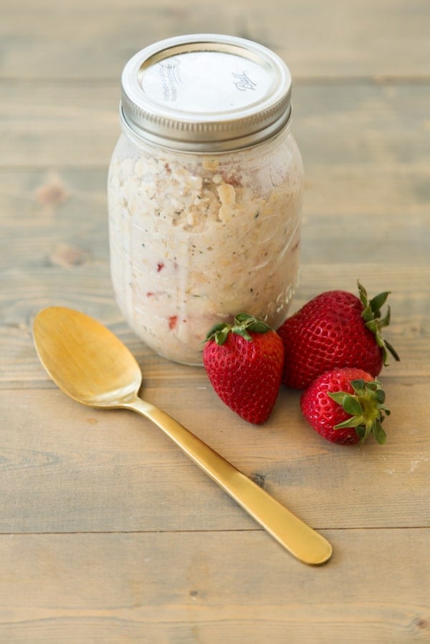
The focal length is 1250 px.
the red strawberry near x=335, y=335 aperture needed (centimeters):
3.3
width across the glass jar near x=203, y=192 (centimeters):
8.0
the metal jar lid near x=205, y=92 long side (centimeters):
6.9
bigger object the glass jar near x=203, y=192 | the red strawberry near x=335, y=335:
glass jar
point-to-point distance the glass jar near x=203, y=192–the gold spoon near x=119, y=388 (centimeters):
10.2
